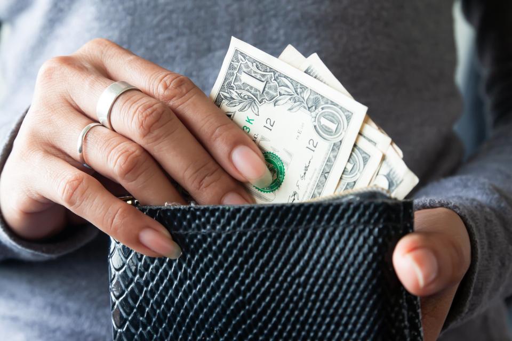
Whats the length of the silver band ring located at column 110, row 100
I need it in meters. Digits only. 0.020
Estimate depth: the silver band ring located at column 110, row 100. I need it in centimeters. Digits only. 25.4
